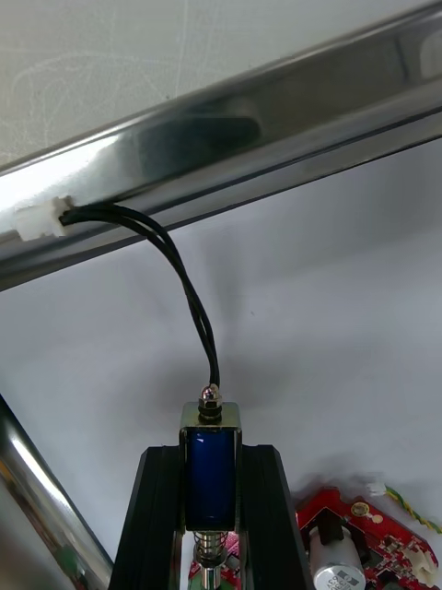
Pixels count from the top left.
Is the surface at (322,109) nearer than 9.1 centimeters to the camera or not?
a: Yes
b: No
a
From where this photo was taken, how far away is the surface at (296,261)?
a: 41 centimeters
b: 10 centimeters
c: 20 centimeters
b
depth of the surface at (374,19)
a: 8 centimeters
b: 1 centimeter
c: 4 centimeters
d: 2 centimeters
a
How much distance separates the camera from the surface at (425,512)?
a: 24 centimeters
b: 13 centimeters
b
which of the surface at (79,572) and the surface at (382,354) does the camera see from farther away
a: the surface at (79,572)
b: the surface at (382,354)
a
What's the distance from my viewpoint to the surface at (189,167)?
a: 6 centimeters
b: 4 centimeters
a
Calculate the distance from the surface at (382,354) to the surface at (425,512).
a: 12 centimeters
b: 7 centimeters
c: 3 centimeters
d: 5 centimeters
b
